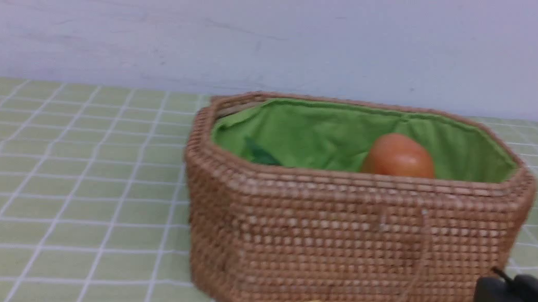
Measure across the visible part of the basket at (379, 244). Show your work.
Physical size ~ 24.1 cm
Edges: (190, 200), (521, 226)
Size in pixels = sqrt((521 - 190)**2 + (226 - 200)**2) = 332 px
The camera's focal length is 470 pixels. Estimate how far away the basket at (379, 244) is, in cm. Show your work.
Depth = focal length * physical size / size in pixels = 470 * 24.1 / 332 = 34.1 cm
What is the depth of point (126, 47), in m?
0.688
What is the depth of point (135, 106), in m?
0.664
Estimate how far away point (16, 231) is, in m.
0.390
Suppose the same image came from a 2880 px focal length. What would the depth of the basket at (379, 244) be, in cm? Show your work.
Depth = focal length * physical size / size in pixels = 2880 * 24.1 / 332 = 209.1 cm
